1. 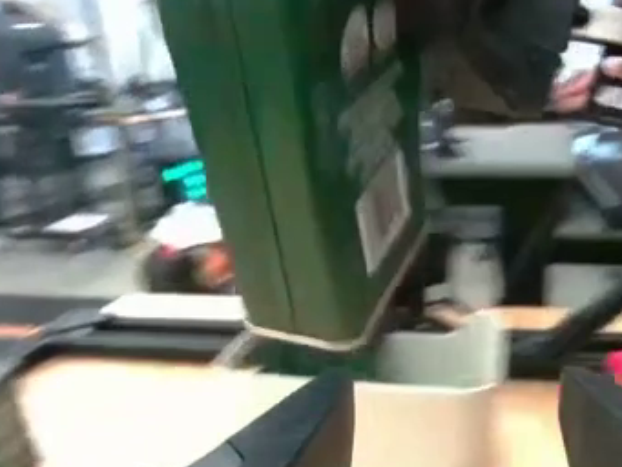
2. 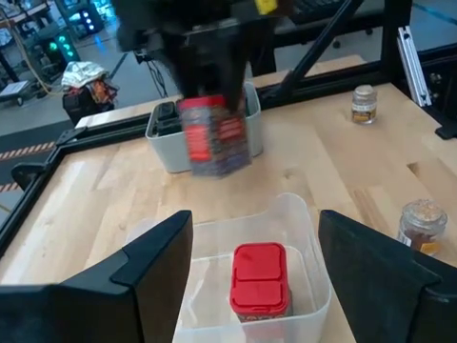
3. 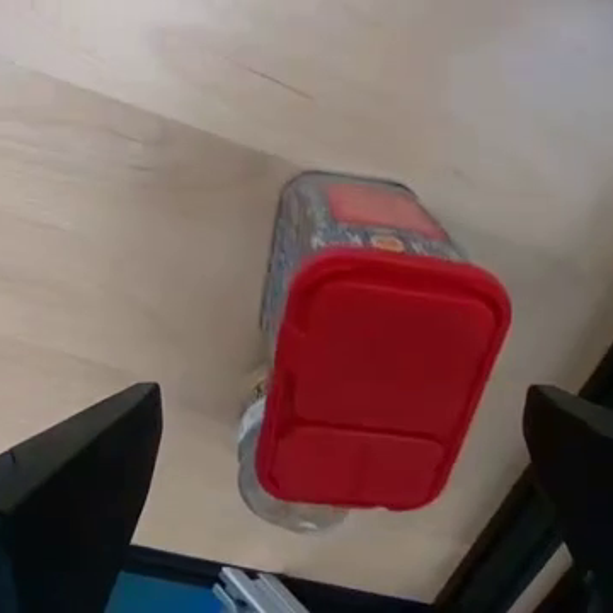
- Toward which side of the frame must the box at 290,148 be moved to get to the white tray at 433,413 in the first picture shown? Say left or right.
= right
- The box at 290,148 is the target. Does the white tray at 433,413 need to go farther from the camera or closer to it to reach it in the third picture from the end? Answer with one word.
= closer
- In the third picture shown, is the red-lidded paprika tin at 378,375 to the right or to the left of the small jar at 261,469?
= right
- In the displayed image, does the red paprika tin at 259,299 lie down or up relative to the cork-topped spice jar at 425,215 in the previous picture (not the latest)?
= down
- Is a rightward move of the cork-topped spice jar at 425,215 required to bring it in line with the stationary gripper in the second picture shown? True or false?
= False.
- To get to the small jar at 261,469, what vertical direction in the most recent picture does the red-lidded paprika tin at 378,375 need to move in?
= down
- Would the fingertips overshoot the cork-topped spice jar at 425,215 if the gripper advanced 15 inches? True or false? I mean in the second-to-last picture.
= True.
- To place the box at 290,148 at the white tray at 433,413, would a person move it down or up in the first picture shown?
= down
